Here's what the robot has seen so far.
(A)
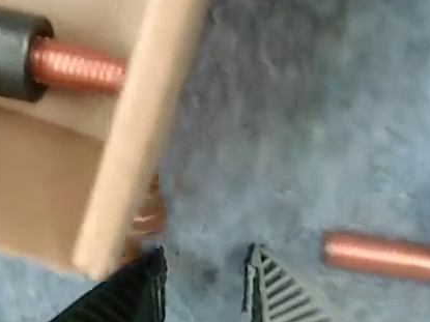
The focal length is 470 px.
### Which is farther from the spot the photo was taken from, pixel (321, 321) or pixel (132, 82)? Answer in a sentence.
Of pixel (321, 321) and pixel (132, 82), the more remote from the camera is pixel (321, 321).

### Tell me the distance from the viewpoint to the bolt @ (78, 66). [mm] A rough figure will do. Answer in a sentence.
The image puts the bolt @ (78, 66) at a depth of 97 mm.

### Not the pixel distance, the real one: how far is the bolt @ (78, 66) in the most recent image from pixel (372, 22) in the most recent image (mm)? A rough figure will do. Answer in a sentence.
The bolt @ (78, 66) in the most recent image and pixel (372, 22) in the most recent image are 63 mm apart.

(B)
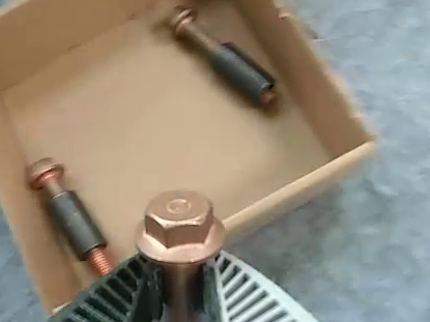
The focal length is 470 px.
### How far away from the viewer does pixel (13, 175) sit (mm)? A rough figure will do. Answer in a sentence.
Judging by eye, pixel (13, 175) is 232 mm from the camera.

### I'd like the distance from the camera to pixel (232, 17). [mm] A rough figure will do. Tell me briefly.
The camera's distance to pixel (232, 17) comes out to 282 mm.

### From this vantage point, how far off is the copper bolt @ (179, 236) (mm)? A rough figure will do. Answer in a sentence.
Judging by eye, the copper bolt @ (179, 236) is 108 mm from the camera.

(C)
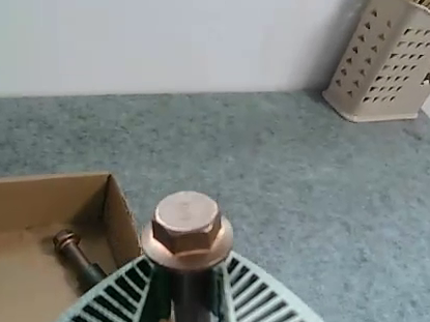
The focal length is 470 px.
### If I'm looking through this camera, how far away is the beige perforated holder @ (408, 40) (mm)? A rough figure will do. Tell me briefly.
The beige perforated holder @ (408, 40) sits 577 mm from the camera.

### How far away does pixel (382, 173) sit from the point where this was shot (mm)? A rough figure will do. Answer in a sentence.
Seen from the camera, pixel (382, 173) lies at a depth of 568 mm.

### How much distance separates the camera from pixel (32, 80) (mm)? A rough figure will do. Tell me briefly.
Pixel (32, 80) appears at a camera distance of 462 mm.

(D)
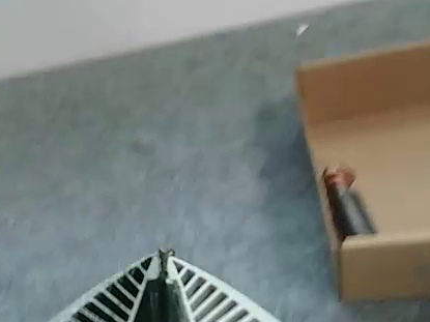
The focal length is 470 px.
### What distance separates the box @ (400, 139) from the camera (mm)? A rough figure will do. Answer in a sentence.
The camera sees the box @ (400, 139) at a depth of 318 mm.

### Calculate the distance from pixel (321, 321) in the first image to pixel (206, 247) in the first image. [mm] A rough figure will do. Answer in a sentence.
Taking depth into account, pixel (321, 321) in the first image and pixel (206, 247) in the first image are 39 mm apart.

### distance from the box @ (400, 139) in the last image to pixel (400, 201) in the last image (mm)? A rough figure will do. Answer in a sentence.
As the crow flies, the box @ (400, 139) in the last image to pixel (400, 201) in the last image is 54 mm.

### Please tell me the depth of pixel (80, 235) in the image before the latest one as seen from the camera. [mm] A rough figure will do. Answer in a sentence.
Pixel (80, 235) in the image before the latest one sits 354 mm from the camera.

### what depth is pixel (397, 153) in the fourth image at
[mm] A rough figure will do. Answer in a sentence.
The camera's distance to pixel (397, 153) in the fourth image comes out to 310 mm.

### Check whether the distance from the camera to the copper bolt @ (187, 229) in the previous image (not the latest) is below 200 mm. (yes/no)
yes

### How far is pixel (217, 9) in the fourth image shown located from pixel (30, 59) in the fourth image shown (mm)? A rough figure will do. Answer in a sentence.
From pixel (217, 9) in the fourth image shown to pixel (30, 59) in the fourth image shown it is 205 mm.

